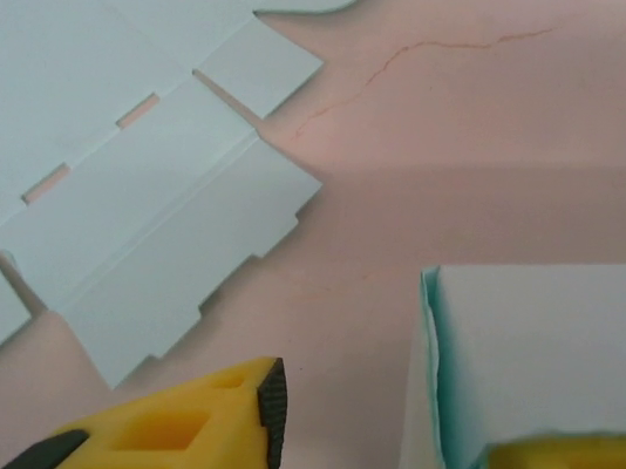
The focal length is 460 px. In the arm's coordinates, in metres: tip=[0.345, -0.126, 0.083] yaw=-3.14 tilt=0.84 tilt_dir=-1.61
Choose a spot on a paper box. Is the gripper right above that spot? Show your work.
Paper box: pixel (529, 349)
Where the gripper would land: (361, 387)
Gap right in the picture ≈ 0.020 m
Gap up in the picture ≈ 0.003 m
Picture right, in the arm's axes = (cos(yaw), sin(yaw)) = (cos(-3.14), sin(-3.14)) = (-1.000, -0.002)
Picture up, in the arm's axes = (-sin(yaw), cos(yaw)) = (0.002, -1.000)
Move = gap right × picture right + gap up × picture up = 0.020 × (-1.000, -0.002) + 0.003 × (0.002, -1.000) = (-0.020, -0.003) m
Goal = tip + move = (0.345, -0.126) + (-0.020, -0.003) = (0.325, -0.129) m
Distance to move = √((-0.020)² + (-0.003)²) = 0.02022 m
Lined up (within 0.02 m)? 0.02022 ≥ 0.02, so no
